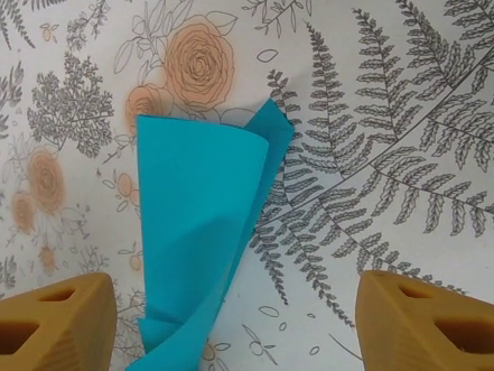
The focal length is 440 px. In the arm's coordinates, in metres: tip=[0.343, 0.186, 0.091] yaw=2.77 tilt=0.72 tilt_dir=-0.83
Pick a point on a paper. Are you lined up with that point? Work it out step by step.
Paper: pixel (206, 174)
Going straight down, the gripper lands at: (374, 205)
Offset right in the image ≈ -0.069 m
Offset up in the image ≈ 0.002 m
Image right, in the arm's axes = (cos(yaw), sin(yaw)) = (cos(2.77), sin(2.77)) = (-0.932, 0.363)
Image up, in the arm's axes = (-sin(yaw), cos(yaw)) = (-0.363, -0.932)
Move = offset right × image right + offset up × image up = -0.069 × (-0.932, 0.363) + 0.002 × (-0.363, -0.932) = (0.064, -0.027) m
Target = tip + move = (0.343, 0.186) + (0.064, -0.027) = (0.407, 0.159) m
Distance to move = √(0.064² + (-0.027)²) = 0.069 m
Lined up (within 0.02 m)? 0.069 ≥ 0.02, so no
